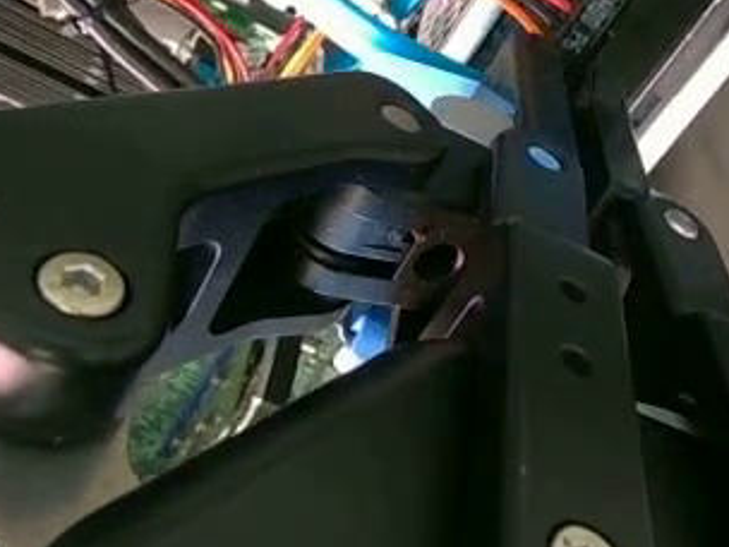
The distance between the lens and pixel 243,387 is 35.2 centimeters.
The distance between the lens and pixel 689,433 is 9.3 centimeters.
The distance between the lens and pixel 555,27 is 15.3 centimeters.
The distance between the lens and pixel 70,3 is 24.7 centimeters.
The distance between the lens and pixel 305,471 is 7.3 centimeters.
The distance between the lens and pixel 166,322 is 7.7 centimeters.
